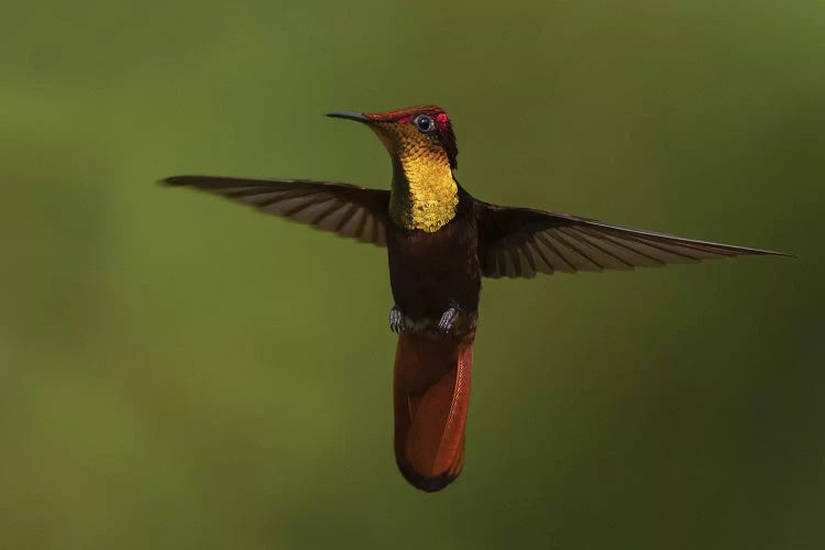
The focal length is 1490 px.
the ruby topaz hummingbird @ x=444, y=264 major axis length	11.6 cm
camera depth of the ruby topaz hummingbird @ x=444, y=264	27.2 cm
